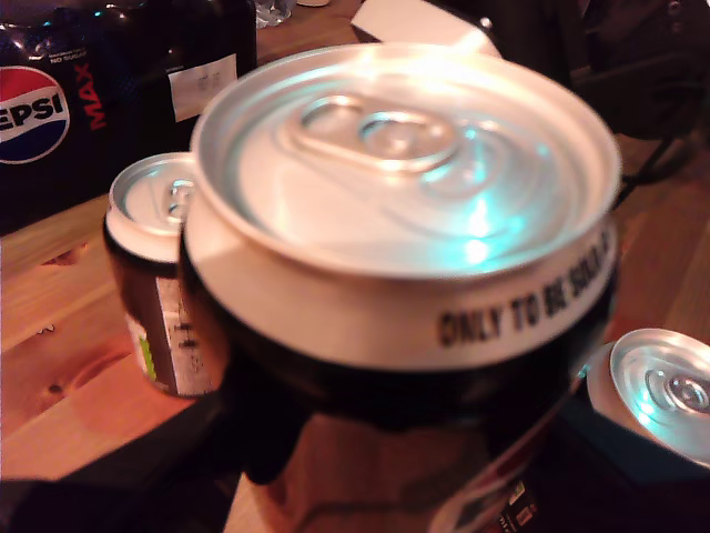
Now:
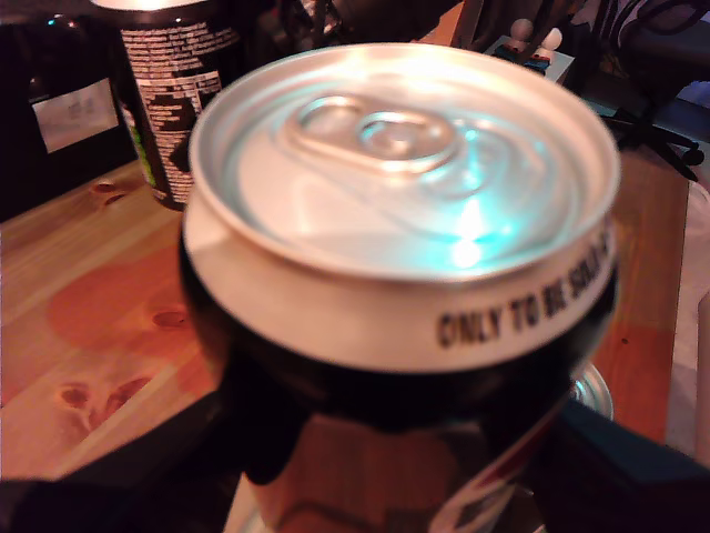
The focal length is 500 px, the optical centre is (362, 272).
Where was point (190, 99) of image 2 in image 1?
hidden
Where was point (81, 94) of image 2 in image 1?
[210, 68]
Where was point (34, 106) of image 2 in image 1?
[170, 75]
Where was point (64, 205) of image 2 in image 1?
hidden
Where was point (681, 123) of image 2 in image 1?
out of view
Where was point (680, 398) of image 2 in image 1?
out of view
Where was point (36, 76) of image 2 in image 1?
[174, 46]
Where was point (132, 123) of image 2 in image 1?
hidden
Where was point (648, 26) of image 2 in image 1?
out of view
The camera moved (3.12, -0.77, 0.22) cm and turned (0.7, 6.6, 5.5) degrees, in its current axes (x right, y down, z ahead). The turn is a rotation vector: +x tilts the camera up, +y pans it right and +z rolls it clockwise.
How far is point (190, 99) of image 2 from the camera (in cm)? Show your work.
In image 1: hidden, so can't triangulate
Depth by eye ≈ 21.9 cm
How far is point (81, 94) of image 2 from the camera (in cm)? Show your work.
In image 1: (210, 68)
Lens distortion: small
Without the rotation = (210, 68) rotated by (-0.7, -6.6, -5.5) degrees = (126, 85)
Shift in x = 126 − 81 = 45 px
Pixels from centre = 126 − 362 = -236 px
Depth = (focal length × move right − pixels from centre × move ahead) / shift = (500 × 3.12 − (-236) × 0.22) / 45 = (1560 − (-51.92)) / 45 = 1611.92 / 45 = 35.8 cm
